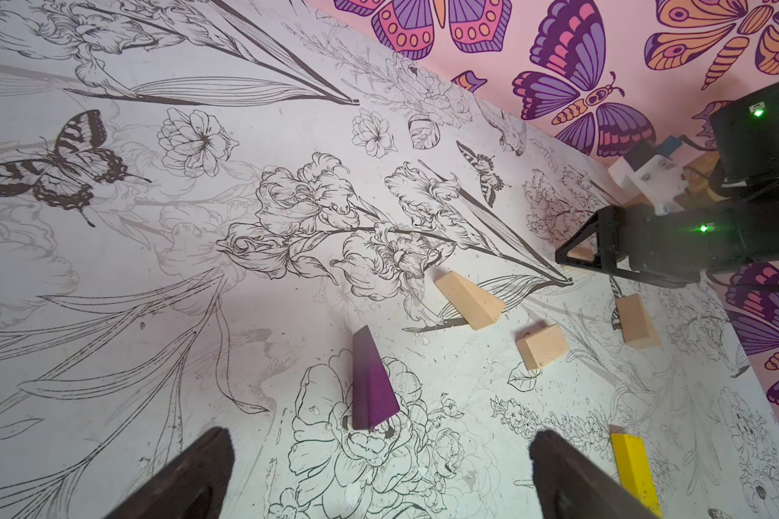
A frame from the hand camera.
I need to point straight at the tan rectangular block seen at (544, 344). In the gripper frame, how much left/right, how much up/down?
right 164 millimeters and down 118 millimeters
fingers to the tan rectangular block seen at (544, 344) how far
about 277 millimeters
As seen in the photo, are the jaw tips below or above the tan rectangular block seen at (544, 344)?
below
